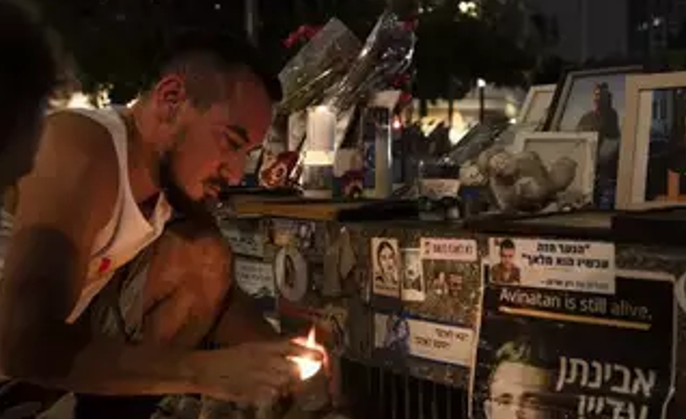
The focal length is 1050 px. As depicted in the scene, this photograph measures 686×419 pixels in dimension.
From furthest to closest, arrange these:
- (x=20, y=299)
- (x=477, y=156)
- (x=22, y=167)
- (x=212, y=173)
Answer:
(x=477, y=156) → (x=212, y=173) → (x=20, y=299) → (x=22, y=167)

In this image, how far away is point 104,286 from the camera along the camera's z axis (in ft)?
10.8

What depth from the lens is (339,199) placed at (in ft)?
11.9

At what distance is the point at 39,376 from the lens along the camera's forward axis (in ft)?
8.28

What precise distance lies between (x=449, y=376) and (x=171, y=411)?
5.63 feet

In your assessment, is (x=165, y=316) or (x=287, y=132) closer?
(x=165, y=316)

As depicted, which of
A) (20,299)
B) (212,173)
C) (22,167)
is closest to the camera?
(22,167)

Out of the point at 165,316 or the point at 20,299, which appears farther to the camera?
the point at 165,316

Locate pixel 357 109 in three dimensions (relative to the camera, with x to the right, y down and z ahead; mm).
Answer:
(52, -385, 4024)

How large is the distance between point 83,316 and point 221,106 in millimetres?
849

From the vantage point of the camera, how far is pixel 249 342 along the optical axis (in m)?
3.15

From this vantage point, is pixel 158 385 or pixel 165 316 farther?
pixel 165 316

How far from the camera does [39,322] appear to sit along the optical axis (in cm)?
244

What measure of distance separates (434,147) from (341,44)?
36.6 inches

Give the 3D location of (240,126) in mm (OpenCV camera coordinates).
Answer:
(-288, -233, 2936)

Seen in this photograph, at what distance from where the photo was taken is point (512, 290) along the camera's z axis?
2682mm

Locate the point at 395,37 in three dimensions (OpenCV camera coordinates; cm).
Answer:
(20, -66, 406)

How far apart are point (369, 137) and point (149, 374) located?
1555mm

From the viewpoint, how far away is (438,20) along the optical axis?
26.2 meters

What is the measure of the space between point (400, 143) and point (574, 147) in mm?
1148

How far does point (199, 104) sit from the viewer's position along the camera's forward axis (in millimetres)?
2904

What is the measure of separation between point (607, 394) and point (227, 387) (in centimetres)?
96

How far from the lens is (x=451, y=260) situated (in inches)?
112
